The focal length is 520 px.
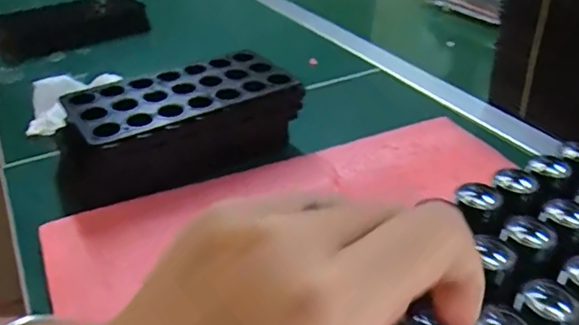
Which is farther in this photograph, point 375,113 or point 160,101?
point 375,113

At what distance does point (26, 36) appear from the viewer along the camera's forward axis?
2.320 feet

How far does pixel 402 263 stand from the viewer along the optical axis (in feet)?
0.436

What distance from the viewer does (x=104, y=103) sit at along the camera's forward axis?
0.444m

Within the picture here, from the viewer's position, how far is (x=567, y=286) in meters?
0.222

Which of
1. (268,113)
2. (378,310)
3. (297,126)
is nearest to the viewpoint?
(378,310)

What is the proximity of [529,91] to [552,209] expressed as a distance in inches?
12.37

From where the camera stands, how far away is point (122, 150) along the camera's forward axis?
0.409m

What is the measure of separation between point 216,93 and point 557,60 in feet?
1.093

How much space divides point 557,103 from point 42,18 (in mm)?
641

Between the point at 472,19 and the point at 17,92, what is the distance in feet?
2.334

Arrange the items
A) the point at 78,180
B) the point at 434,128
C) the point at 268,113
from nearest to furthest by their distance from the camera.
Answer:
the point at 78,180 < the point at 268,113 < the point at 434,128

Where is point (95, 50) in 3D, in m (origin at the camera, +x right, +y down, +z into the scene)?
(-0.260, -0.150, 0.698)

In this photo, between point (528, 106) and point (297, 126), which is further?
point (297, 126)

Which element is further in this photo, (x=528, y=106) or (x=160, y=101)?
(x=528, y=106)

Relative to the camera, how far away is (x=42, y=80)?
56.0 cm

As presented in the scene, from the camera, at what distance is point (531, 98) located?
20.95 inches

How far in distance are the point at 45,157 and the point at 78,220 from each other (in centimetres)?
12.7

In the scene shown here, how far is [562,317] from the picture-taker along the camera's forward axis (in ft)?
0.662

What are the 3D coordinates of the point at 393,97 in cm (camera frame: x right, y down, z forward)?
(13.4, -8.4, 66.9)

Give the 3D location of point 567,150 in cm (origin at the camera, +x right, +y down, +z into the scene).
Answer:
(15.8, -0.7, 29.6)

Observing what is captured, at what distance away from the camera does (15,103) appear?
624 mm

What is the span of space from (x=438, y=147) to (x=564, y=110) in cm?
14.7
